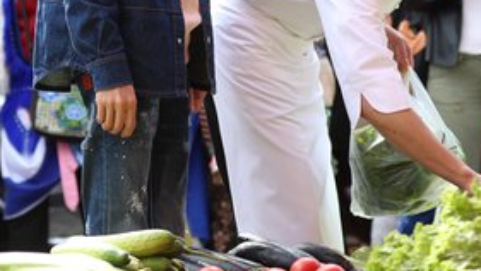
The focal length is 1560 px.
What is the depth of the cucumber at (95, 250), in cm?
361.5
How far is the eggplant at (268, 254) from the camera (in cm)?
412.1
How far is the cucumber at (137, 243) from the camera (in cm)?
371.4
